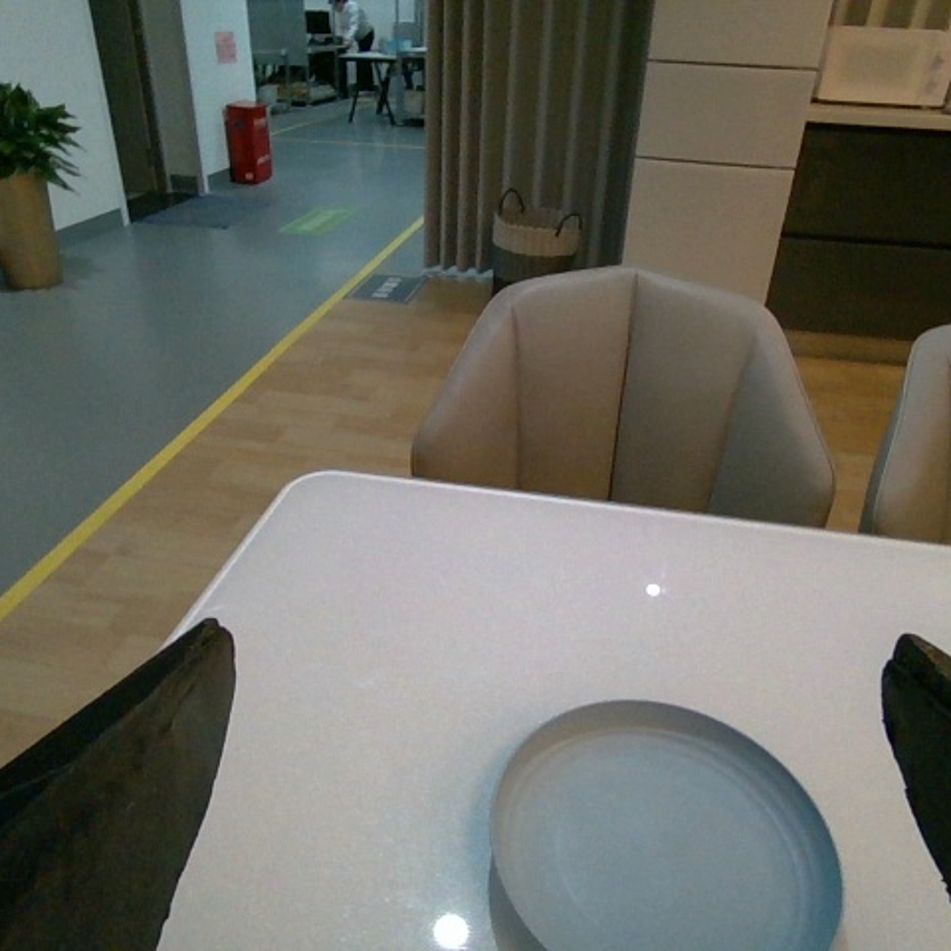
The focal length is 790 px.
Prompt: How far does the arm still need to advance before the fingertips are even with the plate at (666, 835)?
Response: 0.230 meters

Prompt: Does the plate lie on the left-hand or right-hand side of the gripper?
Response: right

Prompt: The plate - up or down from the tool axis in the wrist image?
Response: down

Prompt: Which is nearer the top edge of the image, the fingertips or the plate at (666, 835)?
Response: the fingertips

